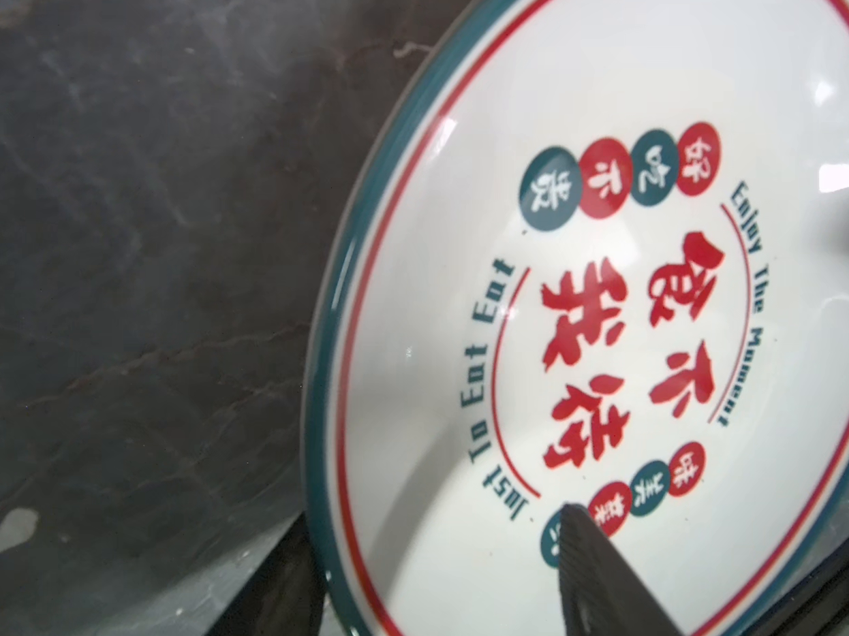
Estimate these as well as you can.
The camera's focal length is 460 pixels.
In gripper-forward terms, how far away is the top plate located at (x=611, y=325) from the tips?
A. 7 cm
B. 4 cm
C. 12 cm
B. 4 cm
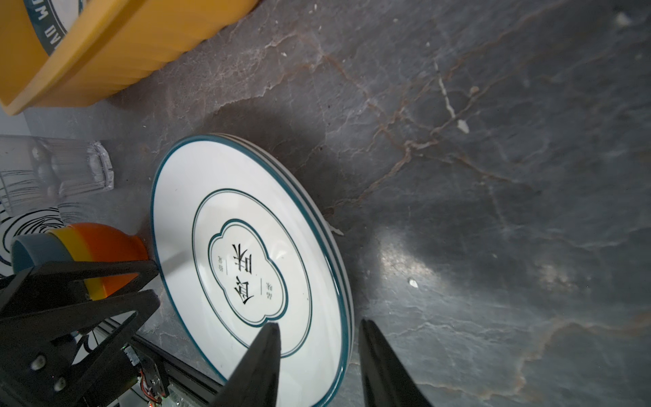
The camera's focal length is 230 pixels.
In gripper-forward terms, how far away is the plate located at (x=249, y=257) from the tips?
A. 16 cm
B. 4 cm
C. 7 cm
C. 7 cm
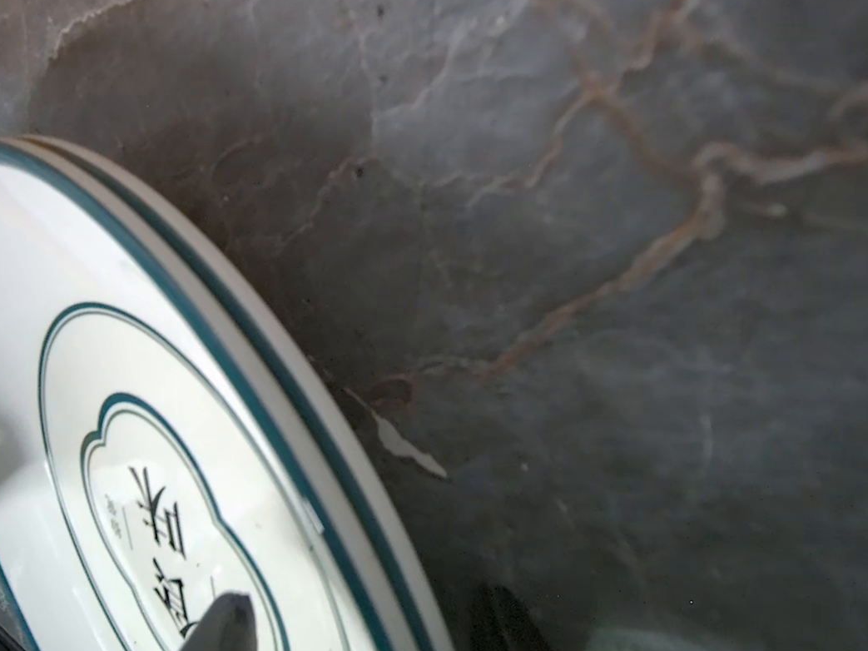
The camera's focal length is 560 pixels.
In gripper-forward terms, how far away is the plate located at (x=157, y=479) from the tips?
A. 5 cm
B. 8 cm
A. 5 cm
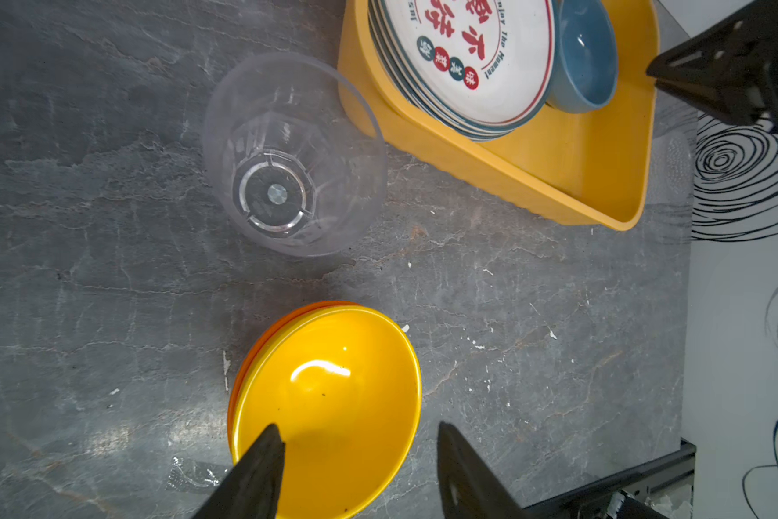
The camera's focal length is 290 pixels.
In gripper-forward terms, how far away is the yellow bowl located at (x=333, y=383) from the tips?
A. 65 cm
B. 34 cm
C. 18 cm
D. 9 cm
D. 9 cm
